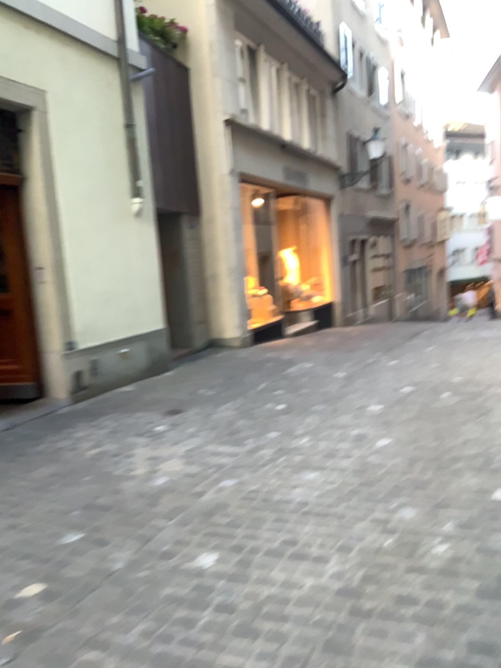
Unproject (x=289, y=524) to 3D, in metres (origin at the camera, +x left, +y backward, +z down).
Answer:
(-0.20, -2.81, 0.99)

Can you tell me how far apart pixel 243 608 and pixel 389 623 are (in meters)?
0.55

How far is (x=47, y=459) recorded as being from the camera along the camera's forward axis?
3.94 metres

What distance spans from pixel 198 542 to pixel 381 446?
66.8 inches

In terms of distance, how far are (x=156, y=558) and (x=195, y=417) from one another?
240 cm

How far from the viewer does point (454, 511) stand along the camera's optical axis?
281 cm

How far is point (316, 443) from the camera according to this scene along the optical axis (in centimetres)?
409

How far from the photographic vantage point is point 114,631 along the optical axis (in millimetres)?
2092

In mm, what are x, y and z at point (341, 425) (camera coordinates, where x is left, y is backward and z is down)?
(-747, -4516, 797)

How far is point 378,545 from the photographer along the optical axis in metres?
2.53

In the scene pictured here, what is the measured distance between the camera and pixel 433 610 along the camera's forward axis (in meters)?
2.05

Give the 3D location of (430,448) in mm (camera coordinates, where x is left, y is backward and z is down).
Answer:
(-1223, -3773, 824)

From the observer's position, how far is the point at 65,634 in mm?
2100

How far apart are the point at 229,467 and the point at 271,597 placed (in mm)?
1520

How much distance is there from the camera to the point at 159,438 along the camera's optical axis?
4.38 metres

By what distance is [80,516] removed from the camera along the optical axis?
304 centimetres
